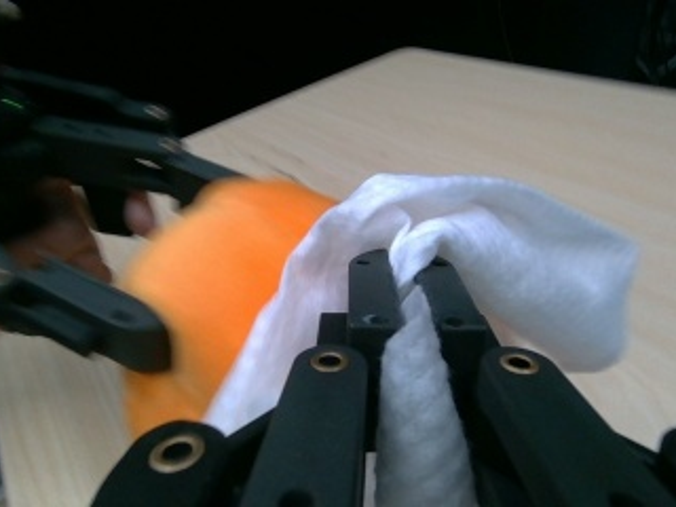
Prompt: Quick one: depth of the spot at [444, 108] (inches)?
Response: 19.5 in from the camera.

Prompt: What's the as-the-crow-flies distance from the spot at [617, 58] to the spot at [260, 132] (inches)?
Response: Around 55.3 in, point to point.

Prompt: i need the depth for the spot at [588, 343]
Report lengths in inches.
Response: The spot at [588, 343] sits about 4.6 in away.

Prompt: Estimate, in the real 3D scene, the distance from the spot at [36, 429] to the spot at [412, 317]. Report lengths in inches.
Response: Roughly 10.1 in in a straight line.

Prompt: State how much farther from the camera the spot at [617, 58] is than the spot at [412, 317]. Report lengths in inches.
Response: The gap is 52.4 in.

